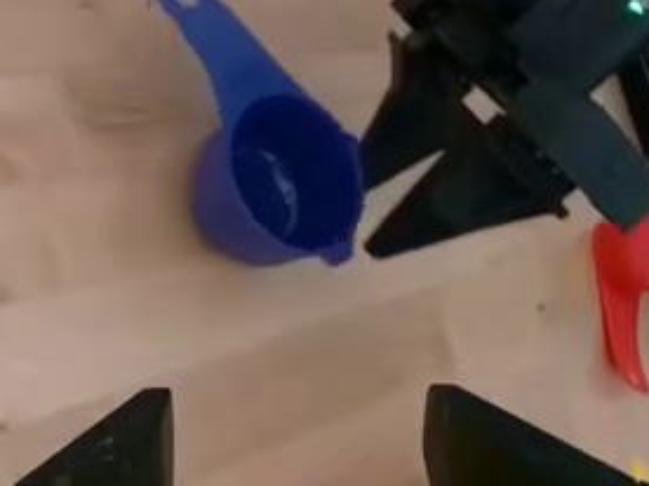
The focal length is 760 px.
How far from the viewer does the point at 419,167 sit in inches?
18.13

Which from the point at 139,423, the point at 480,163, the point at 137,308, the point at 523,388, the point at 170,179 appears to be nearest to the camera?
the point at 139,423

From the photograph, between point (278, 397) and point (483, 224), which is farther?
point (278, 397)

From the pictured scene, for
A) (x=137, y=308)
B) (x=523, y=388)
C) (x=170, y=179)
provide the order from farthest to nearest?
(x=523, y=388), (x=170, y=179), (x=137, y=308)

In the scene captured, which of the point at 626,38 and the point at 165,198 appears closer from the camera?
the point at 626,38

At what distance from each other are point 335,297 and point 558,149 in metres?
0.168

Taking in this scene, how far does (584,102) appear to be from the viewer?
0.845 feet

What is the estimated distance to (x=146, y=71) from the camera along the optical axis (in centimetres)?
35.8

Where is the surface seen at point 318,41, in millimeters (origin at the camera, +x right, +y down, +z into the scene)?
(-5, -112, 437)

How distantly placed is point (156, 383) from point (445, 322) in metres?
0.190

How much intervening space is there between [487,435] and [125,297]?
0.845 ft

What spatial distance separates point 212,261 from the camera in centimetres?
35.6

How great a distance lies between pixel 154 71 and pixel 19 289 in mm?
127

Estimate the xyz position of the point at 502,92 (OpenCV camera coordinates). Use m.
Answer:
(0.068, -0.058, 0.312)

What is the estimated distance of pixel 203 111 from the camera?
1.227 ft

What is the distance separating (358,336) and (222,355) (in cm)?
8.6

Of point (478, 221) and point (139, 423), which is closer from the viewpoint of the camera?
point (139, 423)

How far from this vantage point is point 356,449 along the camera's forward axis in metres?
0.383

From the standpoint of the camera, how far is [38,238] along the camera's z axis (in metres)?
0.304

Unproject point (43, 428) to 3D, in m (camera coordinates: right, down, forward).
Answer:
(-0.111, 0.073, 0.286)

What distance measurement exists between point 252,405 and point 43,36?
0.626ft

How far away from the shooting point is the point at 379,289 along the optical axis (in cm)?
42.1

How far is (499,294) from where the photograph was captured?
485 millimetres
